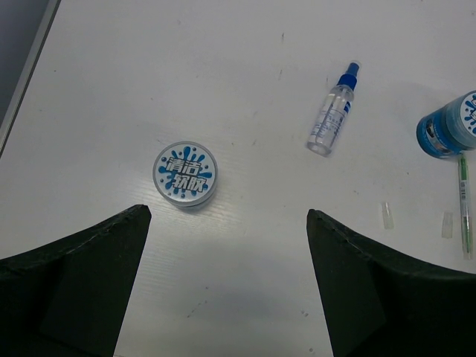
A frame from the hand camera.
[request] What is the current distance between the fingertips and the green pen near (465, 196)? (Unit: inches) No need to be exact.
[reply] 15 in.
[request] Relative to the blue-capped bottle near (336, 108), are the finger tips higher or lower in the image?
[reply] Lower.
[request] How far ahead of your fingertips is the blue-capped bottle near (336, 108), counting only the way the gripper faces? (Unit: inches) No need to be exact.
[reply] 8 in.
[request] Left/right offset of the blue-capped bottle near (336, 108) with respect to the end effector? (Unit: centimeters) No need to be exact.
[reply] 12 cm to the right.
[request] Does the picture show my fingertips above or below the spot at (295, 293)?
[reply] Above.
